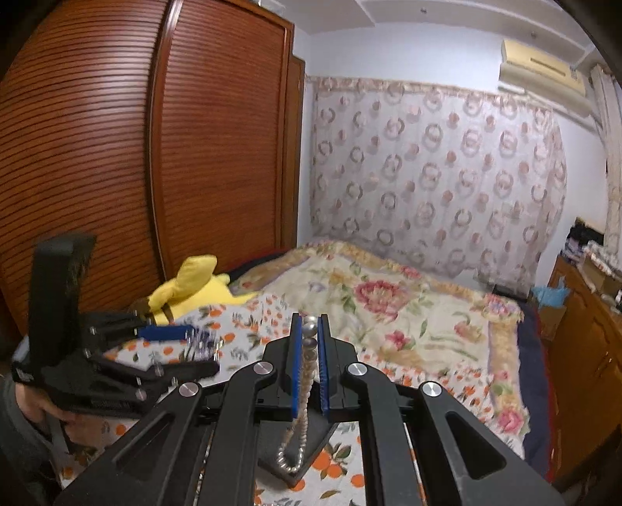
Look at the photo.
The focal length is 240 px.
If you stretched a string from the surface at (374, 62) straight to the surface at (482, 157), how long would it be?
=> 120.9 centimeters
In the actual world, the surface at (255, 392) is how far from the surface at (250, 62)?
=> 124.7 centimeters
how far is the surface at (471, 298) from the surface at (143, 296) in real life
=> 153.7 centimeters
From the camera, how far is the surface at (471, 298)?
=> 103.9 centimeters
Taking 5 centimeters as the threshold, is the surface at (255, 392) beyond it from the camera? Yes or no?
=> yes
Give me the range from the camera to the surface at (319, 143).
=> 204.9 centimeters
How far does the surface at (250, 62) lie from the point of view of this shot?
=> 80.1 centimeters
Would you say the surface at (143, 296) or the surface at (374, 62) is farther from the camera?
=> the surface at (374, 62)
